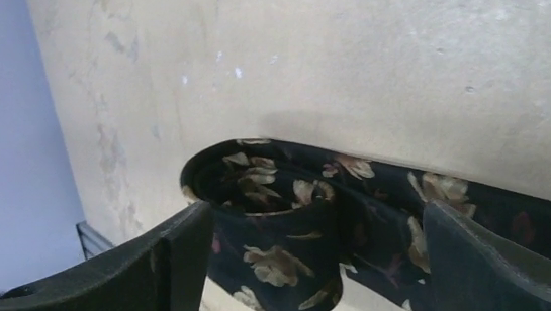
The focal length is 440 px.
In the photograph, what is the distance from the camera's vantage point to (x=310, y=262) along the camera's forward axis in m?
0.20

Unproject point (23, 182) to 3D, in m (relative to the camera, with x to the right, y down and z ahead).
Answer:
(-0.358, 0.039, 0.666)

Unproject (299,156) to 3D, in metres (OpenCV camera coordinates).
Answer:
(0.014, 0.000, 0.237)

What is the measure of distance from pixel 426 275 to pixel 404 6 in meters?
0.11

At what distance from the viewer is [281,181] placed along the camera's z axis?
23.8cm

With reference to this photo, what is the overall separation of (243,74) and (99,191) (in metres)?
0.40

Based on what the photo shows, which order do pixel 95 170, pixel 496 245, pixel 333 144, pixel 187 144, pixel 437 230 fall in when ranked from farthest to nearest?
pixel 95 170
pixel 187 144
pixel 333 144
pixel 437 230
pixel 496 245

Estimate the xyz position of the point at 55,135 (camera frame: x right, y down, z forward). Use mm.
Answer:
(-319, -28, 676)

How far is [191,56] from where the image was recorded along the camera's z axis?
314 mm

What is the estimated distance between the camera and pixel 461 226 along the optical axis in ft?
0.36

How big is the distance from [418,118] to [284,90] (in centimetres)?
8.7

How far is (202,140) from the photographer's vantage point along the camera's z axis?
0.33m

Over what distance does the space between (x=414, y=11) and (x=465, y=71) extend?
1.25 inches

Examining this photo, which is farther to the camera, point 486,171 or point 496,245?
point 486,171

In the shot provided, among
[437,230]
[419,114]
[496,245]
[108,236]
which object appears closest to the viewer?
[496,245]

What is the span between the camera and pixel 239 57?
0.884 ft

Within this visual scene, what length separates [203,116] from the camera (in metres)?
0.32

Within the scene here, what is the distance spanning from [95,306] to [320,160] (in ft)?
0.53

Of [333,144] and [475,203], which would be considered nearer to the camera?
[475,203]

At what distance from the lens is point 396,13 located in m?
0.17

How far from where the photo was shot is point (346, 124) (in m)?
0.21

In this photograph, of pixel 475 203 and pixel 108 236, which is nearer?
pixel 475 203

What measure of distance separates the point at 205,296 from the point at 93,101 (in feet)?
0.84
